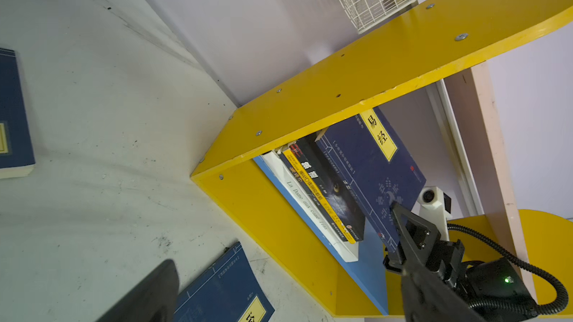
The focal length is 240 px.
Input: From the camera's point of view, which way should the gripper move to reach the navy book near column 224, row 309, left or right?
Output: left
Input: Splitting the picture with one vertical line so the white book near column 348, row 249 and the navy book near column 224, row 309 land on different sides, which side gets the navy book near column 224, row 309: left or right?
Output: left
